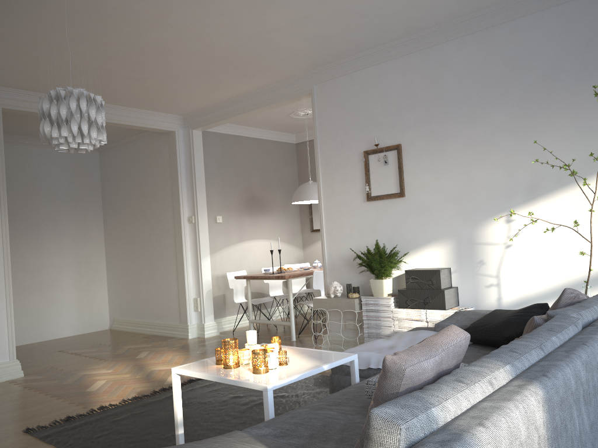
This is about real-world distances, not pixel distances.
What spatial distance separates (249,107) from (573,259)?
3661 millimetres

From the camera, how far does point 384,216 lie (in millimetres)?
4692

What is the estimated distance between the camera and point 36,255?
707cm

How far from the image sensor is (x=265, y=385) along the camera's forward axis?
7.38ft

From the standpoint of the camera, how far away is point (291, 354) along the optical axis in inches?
111

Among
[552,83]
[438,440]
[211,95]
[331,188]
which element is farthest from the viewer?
[211,95]

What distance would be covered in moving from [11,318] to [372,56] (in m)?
4.19

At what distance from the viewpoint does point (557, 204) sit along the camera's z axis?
12.2ft

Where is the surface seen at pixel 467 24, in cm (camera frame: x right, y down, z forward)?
(133, -164, 407)

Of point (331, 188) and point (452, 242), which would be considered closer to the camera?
point (452, 242)

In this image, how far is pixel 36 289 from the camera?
7.04 m

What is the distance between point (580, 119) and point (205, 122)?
13.7 feet

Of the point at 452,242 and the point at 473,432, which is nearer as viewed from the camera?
the point at 473,432

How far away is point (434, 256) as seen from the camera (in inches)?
172

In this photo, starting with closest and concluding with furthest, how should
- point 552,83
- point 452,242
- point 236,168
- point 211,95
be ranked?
point 552,83 < point 452,242 < point 211,95 < point 236,168

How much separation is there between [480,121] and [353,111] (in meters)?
1.25

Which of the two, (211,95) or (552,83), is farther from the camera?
(211,95)

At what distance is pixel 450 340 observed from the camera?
1.54 meters

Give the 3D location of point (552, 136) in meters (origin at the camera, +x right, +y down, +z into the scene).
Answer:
(1.83, -0.69, 3.73)

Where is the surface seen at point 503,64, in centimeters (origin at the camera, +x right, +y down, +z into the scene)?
(156, -128, 395)

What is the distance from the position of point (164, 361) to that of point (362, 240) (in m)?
2.32

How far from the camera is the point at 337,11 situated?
3.80 m

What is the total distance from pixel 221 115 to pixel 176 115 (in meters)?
0.68
